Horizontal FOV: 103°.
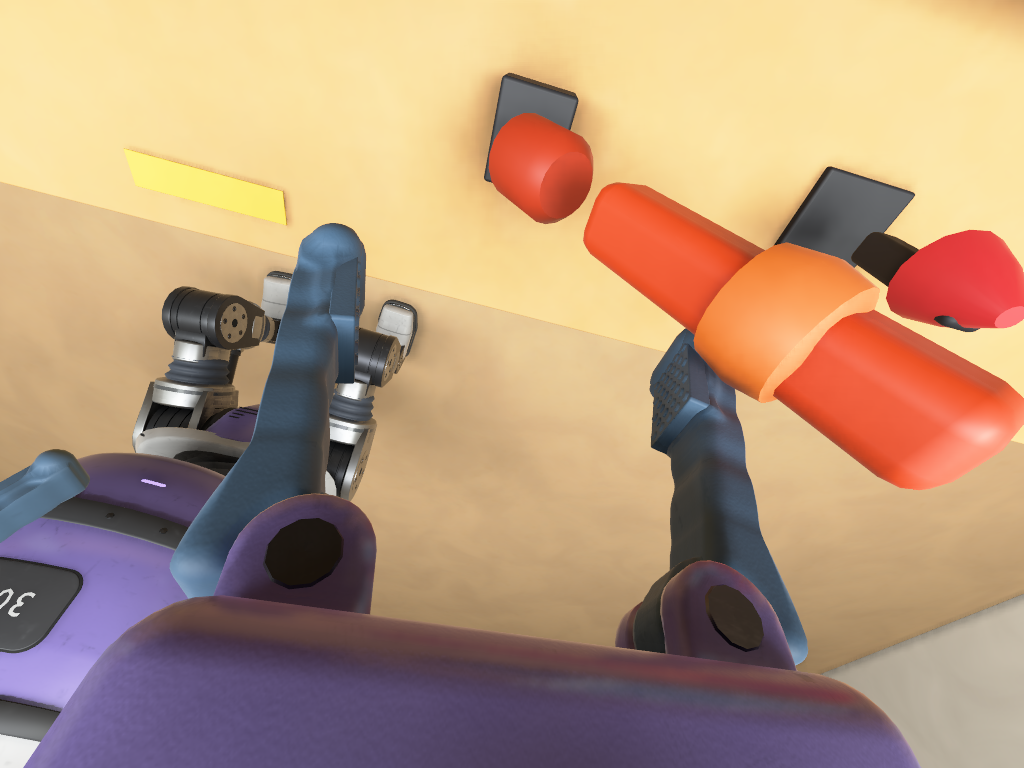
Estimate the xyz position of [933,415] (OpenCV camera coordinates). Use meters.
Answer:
(0.080, 0.006, 0.077)

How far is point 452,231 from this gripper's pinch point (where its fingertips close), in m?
0.17

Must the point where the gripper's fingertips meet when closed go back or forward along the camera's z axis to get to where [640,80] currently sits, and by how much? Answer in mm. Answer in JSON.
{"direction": "forward", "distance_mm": 85}

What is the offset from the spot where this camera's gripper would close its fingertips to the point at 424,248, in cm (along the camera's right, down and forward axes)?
(-6.6, -7.3, 15.4)

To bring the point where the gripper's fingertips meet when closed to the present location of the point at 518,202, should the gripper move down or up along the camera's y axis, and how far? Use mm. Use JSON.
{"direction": "up", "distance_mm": 53}

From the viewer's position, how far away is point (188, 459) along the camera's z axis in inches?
30.45

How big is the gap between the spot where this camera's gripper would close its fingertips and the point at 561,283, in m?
0.17

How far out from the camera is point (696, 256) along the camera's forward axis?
11.1 cm

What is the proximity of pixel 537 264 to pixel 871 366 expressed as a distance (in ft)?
0.75

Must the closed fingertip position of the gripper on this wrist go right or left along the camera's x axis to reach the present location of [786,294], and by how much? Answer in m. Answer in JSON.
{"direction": "right", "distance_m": 0.058}

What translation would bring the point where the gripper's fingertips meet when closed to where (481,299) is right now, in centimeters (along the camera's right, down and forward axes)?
(-2.7, -4.1, 17.6)

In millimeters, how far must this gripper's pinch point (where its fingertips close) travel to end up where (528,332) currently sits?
1117

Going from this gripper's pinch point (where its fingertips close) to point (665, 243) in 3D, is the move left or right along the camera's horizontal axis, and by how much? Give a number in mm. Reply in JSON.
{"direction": "right", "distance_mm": 41}

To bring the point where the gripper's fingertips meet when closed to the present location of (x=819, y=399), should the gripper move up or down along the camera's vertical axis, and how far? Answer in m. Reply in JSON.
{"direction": "down", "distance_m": 0.027}

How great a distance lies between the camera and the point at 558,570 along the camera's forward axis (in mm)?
2181

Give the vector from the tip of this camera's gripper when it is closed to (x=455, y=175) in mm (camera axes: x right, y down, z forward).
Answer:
(-39, -108, 122)

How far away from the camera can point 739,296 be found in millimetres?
98

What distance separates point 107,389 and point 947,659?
4205mm

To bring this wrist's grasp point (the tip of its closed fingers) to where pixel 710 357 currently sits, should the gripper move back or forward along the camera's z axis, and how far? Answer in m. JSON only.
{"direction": "back", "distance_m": 0.024}

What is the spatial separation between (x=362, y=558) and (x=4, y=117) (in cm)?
40.7
